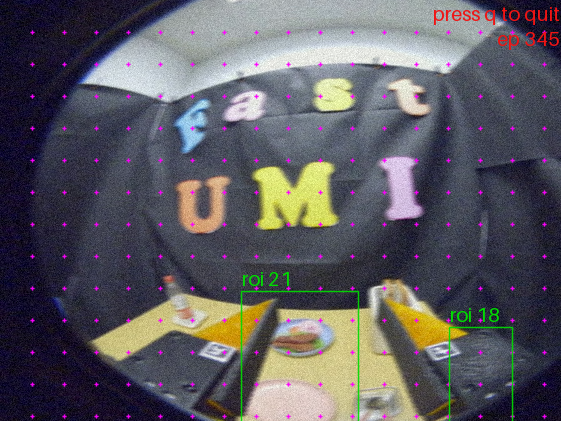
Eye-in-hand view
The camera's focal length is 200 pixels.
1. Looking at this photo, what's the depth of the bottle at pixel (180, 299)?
about 58.2 cm
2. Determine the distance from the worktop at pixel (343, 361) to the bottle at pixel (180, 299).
about 57.1 cm
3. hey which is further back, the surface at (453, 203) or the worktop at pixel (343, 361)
the surface at (453, 203)
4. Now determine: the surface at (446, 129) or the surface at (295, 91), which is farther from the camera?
the surface at (295, 91)
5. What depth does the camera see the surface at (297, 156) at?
about 80.9 cm
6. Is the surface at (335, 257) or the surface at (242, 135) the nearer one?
the surface at (335, 257)
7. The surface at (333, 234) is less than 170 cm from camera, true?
yes
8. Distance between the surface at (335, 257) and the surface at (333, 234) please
about 10.7 cm
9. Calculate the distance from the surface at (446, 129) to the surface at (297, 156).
about 69.5 cm
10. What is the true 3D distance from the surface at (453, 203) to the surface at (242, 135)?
about 100.6 cm
